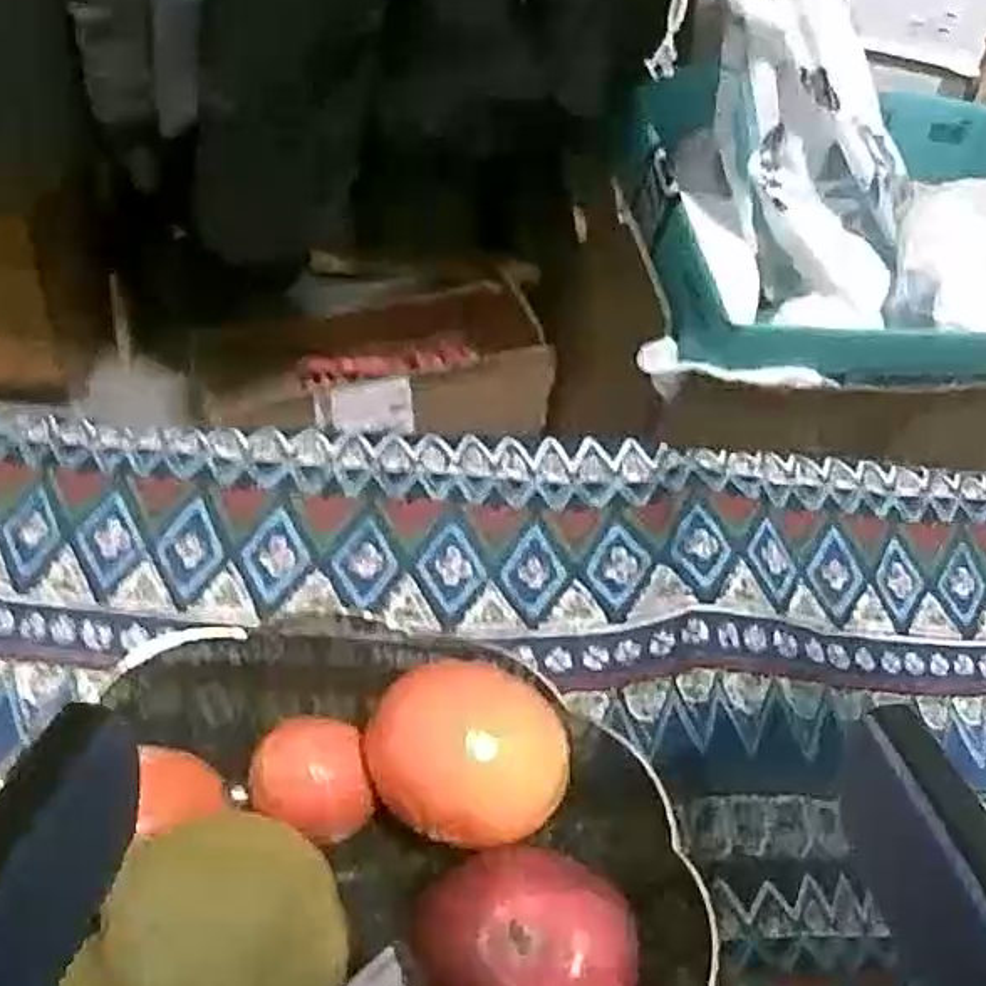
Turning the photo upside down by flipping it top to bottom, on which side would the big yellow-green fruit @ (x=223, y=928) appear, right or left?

Left

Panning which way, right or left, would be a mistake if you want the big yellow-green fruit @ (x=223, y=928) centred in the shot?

Right

